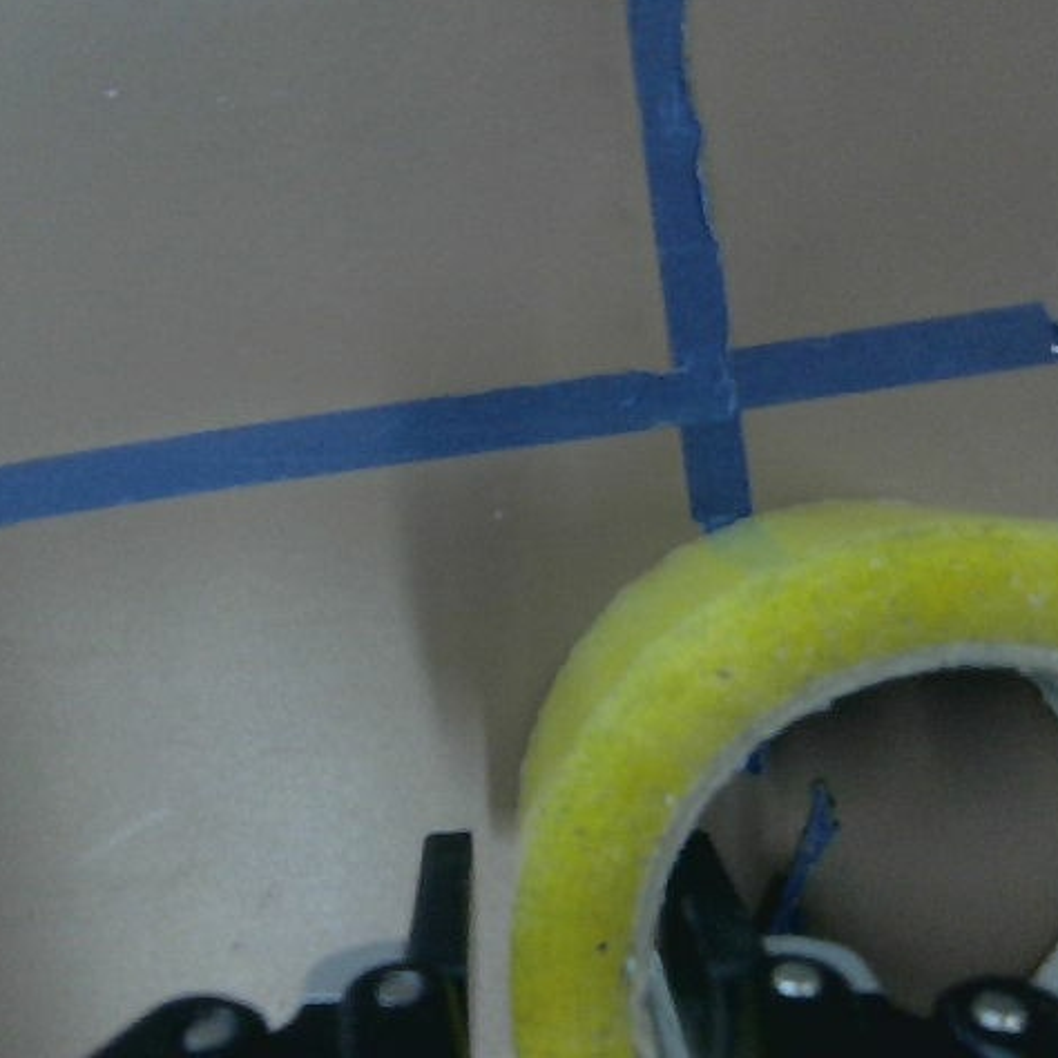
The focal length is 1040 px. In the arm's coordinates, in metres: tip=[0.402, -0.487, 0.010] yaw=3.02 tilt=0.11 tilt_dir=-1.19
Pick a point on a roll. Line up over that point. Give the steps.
Roll: pixel (793, 610)
Where the gripper would land: (566, 898)
Offset right in the picture ≈ 0.026 m
Offset up in the picture ≈ 0.049 m
Picture right, in the arm's axes = (cos(yaw), sin(yaw)) = (cos(3.02), sin(3.02)) = (-0.993, 0.121)
Picture up, in the arm's axes = (-sin(yaw), cos(yaw)) = (-0.121, -0.993)
Move = offset right × picture right + offset up × picture up = 0.026 × (-0.993, 0.121) + 0.049 × (-0.121, -0.993) = (-0.032, -0.046) m
Target = tip + move = (0.402, -0.487) + (-0.032, -0.046) = (0.370, -0.533) m
Length of the move = √((-0.032)² + (-0.046)²) = 0.056 m
Lined up before moving (within 0.02 m)? 0.056 ≥ 0.02, so no
